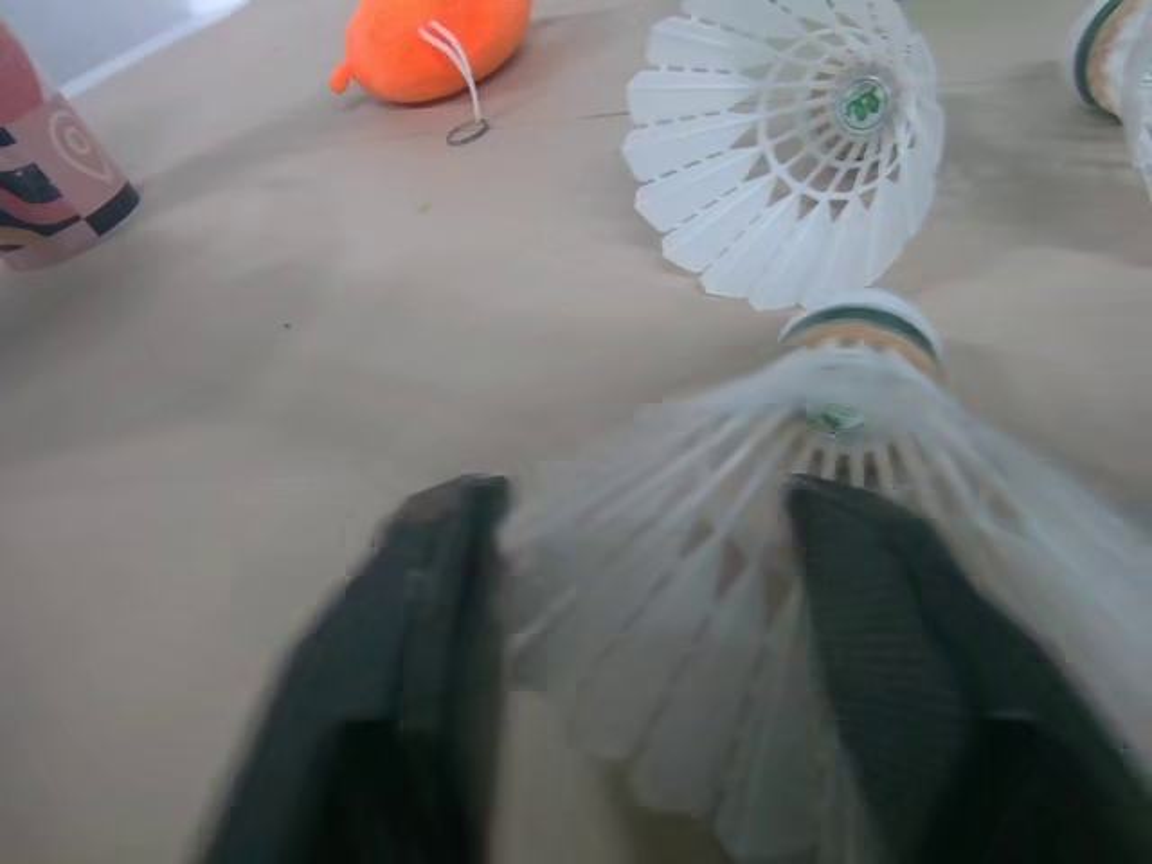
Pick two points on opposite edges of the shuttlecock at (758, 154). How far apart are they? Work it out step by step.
Real span ≈ 7.2 cm
Endpoints: (625, 154), (940, 154)
Span in the image = 940 - 625 = 315 px
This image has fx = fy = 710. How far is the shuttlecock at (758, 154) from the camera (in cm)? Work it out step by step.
Depth = focal length × real span / span in the image = 710 × 7.2 / 315 = 16.2 cm
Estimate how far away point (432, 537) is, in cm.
7.7
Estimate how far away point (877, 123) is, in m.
0.158
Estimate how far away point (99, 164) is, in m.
0.323
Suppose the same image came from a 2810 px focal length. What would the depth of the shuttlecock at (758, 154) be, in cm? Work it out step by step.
Depth = focal length × real span / span in the image = 2810 × 7.2 / 315 = 64.2 cm
